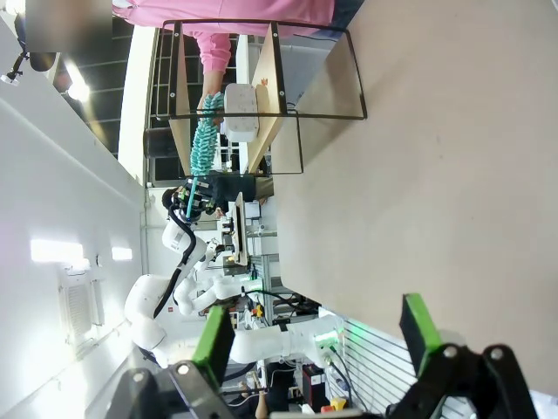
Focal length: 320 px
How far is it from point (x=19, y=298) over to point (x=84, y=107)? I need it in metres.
Just about 4.00 meters.
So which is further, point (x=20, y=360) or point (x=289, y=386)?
Point (x=289, y=386) is deeper.
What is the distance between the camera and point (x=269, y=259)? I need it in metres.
Roughly 2.54 meters.
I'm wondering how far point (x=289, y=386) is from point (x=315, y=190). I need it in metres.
Around 2.21 meters, point to point.
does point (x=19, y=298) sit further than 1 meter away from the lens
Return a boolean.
true
